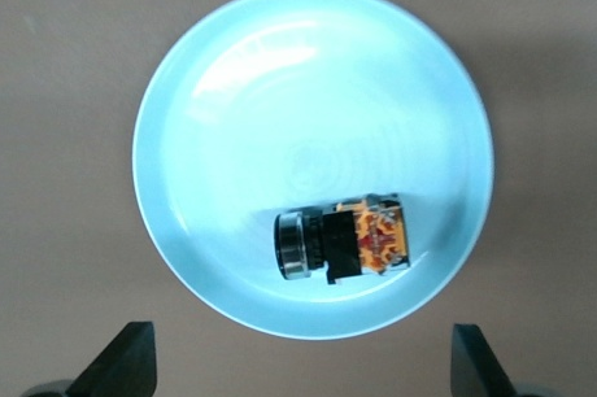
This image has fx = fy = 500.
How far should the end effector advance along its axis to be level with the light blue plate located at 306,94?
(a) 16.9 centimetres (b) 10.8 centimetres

(b)

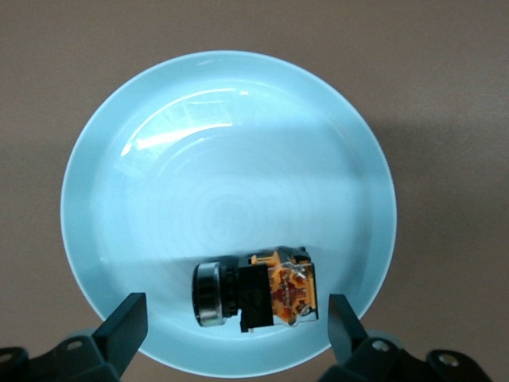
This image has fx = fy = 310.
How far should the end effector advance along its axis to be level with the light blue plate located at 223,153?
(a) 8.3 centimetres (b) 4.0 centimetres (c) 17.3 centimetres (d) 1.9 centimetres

(d)

